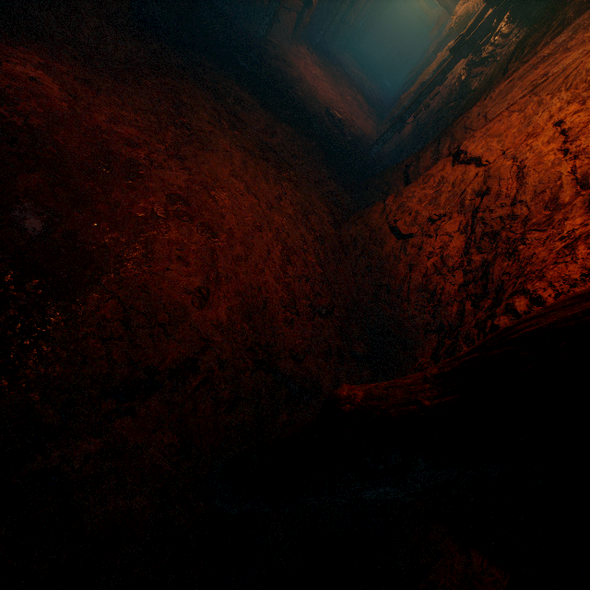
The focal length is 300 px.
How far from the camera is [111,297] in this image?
2121 millimetres

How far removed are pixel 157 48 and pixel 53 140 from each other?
9.13 ft

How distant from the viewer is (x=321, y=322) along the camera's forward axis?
10.9ft

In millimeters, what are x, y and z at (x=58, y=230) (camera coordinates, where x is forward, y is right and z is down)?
(2160, -1732, -469)

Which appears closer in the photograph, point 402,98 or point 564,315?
point 564,315

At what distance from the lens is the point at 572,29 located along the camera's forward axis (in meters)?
3.66

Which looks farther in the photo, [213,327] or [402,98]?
[402,98]

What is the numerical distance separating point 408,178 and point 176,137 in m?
3.75

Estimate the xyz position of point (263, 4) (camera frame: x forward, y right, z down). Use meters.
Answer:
(8.11, -0.87, -8.00)

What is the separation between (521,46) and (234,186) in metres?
4.87

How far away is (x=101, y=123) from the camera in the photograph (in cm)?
291

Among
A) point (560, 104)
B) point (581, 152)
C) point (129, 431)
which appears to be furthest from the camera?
point (560, 104)

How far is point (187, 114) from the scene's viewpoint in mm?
3973

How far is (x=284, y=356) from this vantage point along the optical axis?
2.71 m

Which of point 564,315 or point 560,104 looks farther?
point 560,104

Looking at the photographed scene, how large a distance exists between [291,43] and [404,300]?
1036 centimetres

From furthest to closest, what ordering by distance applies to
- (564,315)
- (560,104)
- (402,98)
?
1. (402,98)
2. (560,104)
3. (564,315)

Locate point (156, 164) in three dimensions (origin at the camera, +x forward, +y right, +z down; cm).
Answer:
(303, -142, -134)

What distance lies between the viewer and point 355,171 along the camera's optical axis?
6906mm

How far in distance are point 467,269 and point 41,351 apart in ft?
11.0

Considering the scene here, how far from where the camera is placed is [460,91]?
6555 millimetres

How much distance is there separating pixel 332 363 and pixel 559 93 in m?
3.44

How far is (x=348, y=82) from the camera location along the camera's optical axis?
11523 mm
